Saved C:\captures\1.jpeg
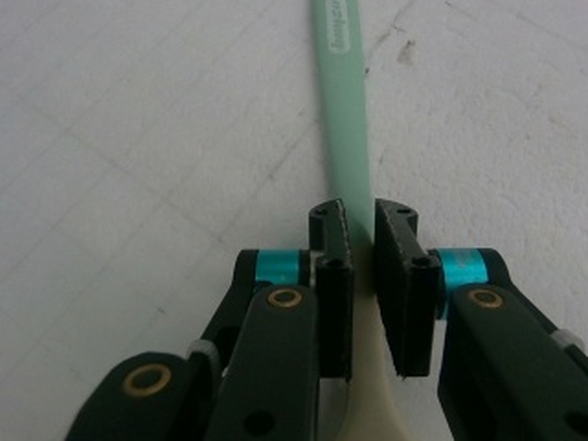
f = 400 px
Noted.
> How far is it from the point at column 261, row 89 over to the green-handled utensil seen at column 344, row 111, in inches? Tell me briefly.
Approximately 1.1 in.
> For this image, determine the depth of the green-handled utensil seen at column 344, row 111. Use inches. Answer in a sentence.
It's about 5.0 in away.
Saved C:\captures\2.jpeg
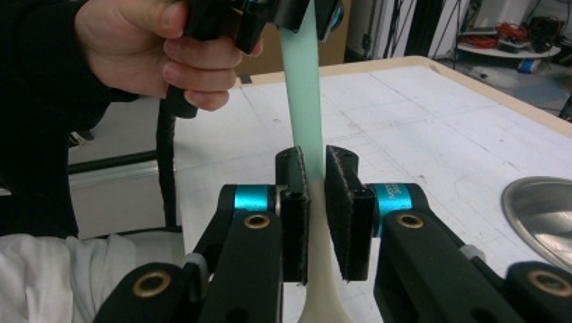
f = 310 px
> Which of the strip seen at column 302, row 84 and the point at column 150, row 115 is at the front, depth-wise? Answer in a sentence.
It's the strip seen at column 302, row 84.
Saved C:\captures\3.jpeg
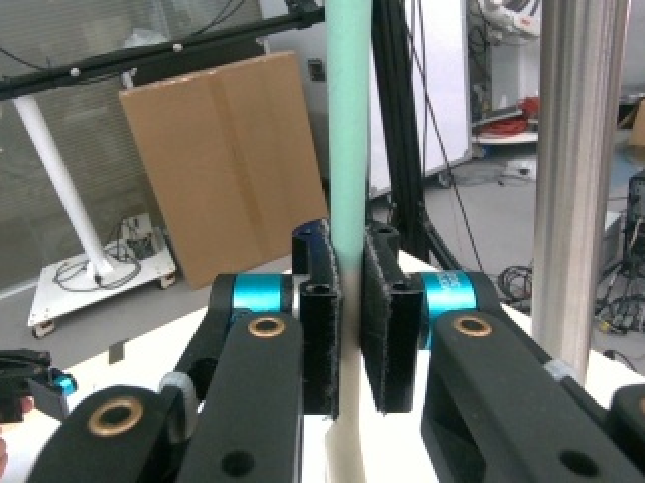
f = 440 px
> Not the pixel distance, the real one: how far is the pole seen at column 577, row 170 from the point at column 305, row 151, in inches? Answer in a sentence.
I'd say 78.0 in.
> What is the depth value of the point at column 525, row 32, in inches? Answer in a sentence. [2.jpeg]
I'd say 95.6 in.
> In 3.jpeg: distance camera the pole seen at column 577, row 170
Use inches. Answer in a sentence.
The camera is 4.7 in from the pole seen at column 577, row 170.
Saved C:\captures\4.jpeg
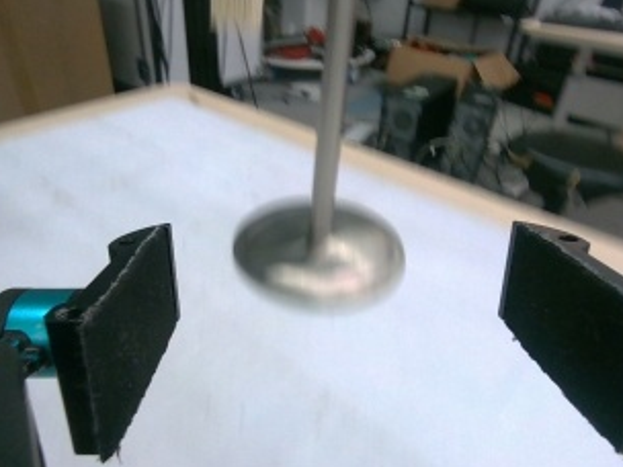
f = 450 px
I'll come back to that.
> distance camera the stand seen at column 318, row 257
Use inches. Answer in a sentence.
The camera is 14.5 in from the stand seen at column 318, row 257.
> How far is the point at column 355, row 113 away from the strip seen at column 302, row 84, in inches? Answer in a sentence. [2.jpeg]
It comes to 14.8 in.
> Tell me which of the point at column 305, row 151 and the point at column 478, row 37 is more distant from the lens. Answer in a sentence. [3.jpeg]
I think the point at column 478, row 37.
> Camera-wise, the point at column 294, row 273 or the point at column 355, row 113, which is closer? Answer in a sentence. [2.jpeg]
Pretty sure it's the point at column 294, row 273.
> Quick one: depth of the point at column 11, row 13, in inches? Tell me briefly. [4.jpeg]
62.6 in, roughly.
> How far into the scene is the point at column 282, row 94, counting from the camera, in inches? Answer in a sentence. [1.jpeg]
That's 5.1 in.
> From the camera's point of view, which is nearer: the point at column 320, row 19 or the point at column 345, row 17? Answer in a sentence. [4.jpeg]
The point at column 345, row 17 is nearer the lens.
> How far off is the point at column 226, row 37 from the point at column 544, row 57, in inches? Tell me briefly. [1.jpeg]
Roughly 4.3 in.
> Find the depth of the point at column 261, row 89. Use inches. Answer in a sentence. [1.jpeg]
That's 5.1 in.
